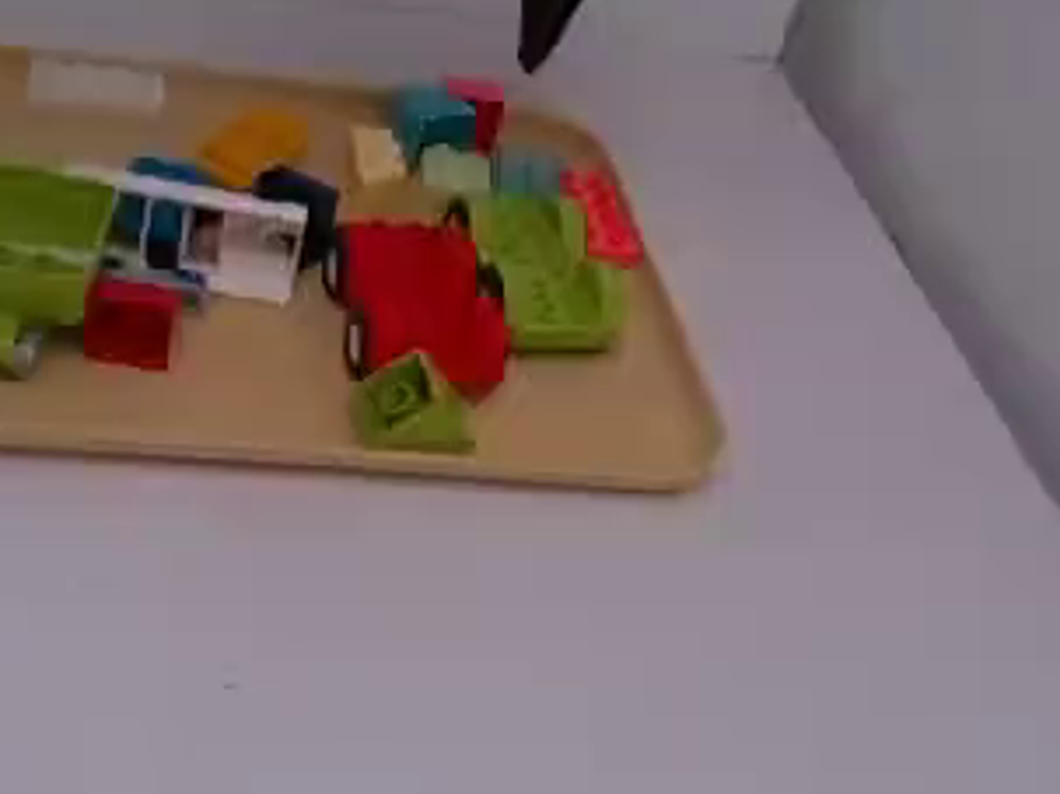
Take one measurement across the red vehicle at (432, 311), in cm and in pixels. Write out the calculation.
Real size ≈ 6.3 cm
Endpoints: (348, 311), (502, 311)
Size in pixels = 502 - 348 = 154 px
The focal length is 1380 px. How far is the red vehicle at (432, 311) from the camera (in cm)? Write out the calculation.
Distance = focal length · real size / size in pixels = 1380 · 6.3 / 154 = 56.5 cm
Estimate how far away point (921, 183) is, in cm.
74.8
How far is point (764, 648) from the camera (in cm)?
47.6
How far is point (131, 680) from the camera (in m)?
0.41
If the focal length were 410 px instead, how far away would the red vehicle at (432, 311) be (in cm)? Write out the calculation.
Distance = focal length · real size / size in pixels = 410 · 6.3 / 154 = 16.8 cm
